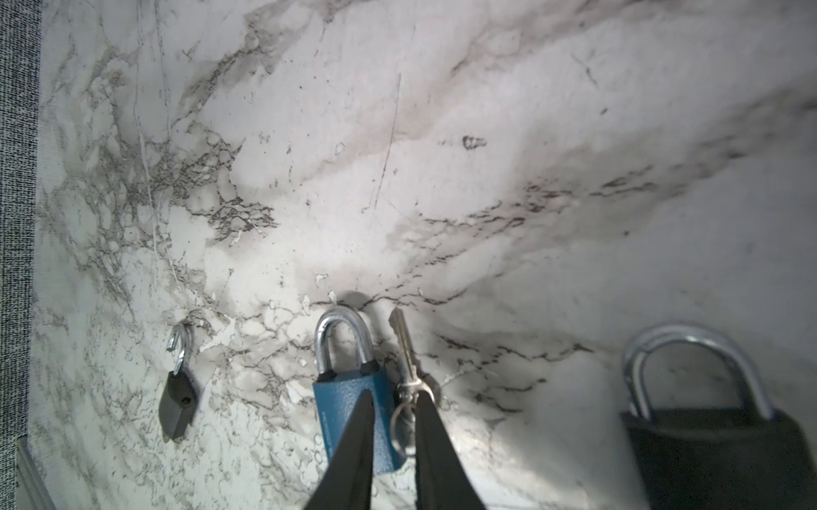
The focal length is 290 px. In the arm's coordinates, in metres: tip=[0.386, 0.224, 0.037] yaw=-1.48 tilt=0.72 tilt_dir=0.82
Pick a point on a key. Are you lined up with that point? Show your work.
Key: at (404, 344)
Where the gripper would land, going straight down: (422, 381)
Gap right in the image ≈ -0.008 m
Gap up in the image ≈ 0.013 m
Image right, in the arm's axes = (cos(yaw), sin(yaw)) = (cos(-1.48), sin(-1.48)) = (0.091, -0.996)
Image up, in the arm's axes = (-sin(yaw), cos(yaw)) = (0.996, 0.091)
Move = gap right × image right + gap up × image up = -0.008 × (0.091, -0.996) + 0.013 × (0.996, 0.091) = (0.012, 0.009) m
Target = tip + move = (0.386, 0.224) + (0.012, 0.009) = (0.398, 0.233) m
Length of the move = √(0.012² + 0.009²) = 0.015 m
Lined up (within 0.02 m)? 0.015 < 0.02, so yes
